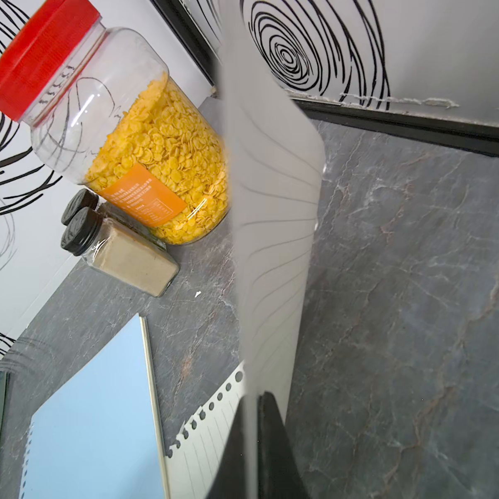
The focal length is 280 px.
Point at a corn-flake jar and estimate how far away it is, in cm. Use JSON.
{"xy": [78, 78], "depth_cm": 20.5}
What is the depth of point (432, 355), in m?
0.149
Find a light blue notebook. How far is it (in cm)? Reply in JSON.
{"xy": [95, 440], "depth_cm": 27.1}
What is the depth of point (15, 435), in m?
0.363
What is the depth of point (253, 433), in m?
0.074
